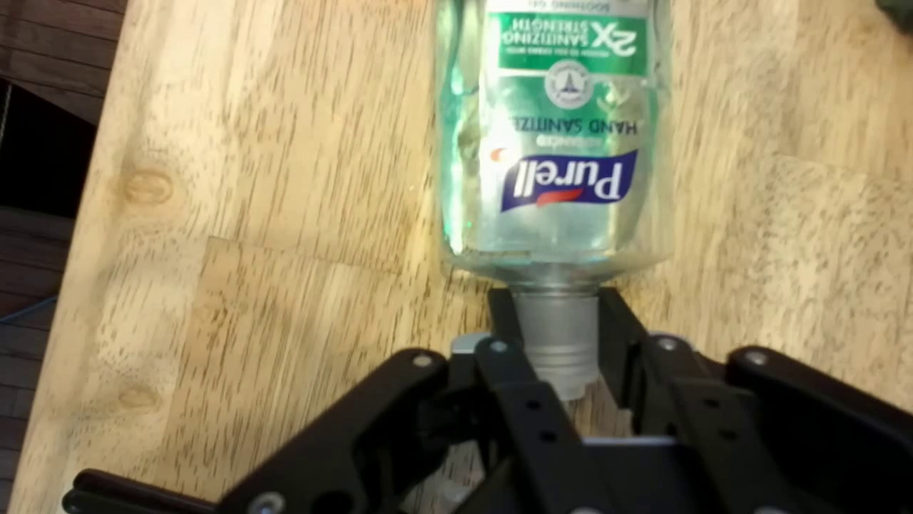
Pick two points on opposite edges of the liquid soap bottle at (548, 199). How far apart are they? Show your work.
Actual size ~ 6.7 cm
Edge pixels: (439, 201), (670, 198)
Apparent size = sqrt((670 - 439)**2 + (201 - 198)**2) = 231 px
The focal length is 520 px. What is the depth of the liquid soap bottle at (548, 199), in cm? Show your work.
Distance = focal length * actual size / apparent size = 520 * 6.7 / 231 = 15.1 cm
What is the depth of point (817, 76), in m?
0.20
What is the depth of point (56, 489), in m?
0.17
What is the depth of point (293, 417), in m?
0.17
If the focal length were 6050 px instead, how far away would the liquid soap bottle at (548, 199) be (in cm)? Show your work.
Distance = focal length * actual size / apparent size = 6050 * 6.7 / 231 = 175.5 cm
